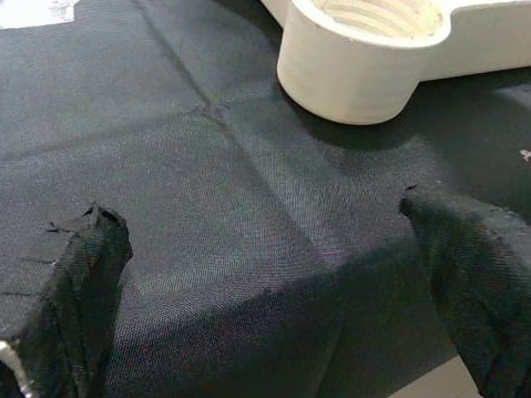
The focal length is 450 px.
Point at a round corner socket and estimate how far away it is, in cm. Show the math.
Pixel: (350, 51)
Endpoints: (284, 29), (427, 64)
Size in the image = sqrt((427 - 284)^2 + (64 - 29)^2) = 147 px
Actual size: about 5.1 cm
Depth = focal length * actual size / size in the image = 450 * 5.1 / 147 = 15.6 cm
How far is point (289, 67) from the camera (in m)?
0.160
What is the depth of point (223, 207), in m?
0.139
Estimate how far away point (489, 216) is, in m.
0.081
